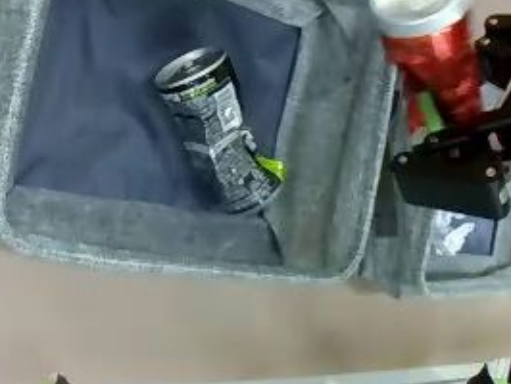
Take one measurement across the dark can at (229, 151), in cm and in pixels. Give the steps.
Actual size ≈ 12.2 cm
Edges: (183, 54), (257, 210)
Size in pixels = √((257 − 183)² + (210 − 54)²) = 173 px
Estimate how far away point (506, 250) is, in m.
0.774
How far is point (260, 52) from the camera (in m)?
0.520
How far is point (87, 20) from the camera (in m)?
0.430
